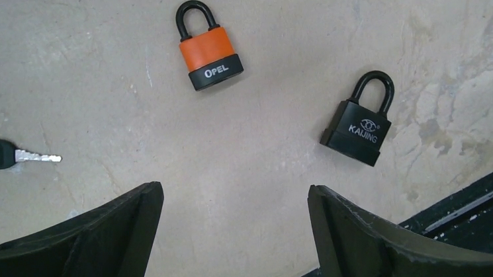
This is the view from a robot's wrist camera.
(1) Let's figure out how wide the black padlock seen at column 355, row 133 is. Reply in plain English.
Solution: Around 0.053 metres, I'd say.
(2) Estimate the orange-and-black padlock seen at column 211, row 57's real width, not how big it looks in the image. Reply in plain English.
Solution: About 0.040 metres across.
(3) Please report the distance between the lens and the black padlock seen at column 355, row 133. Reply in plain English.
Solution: The depth is 0.266 metres.
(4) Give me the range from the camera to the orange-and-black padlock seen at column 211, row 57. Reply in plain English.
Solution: I'd say 0.237 metres.
